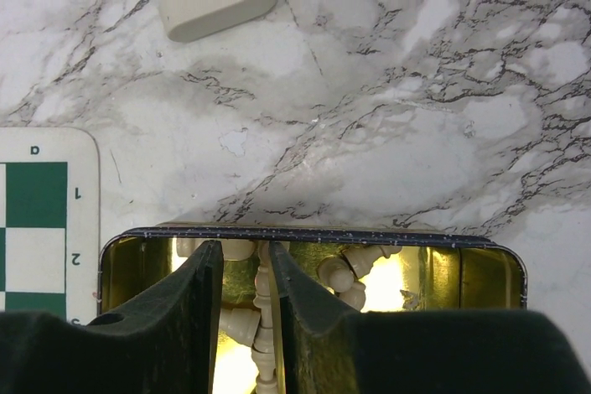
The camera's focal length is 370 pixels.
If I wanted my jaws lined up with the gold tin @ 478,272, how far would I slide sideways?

right 0.110 meters

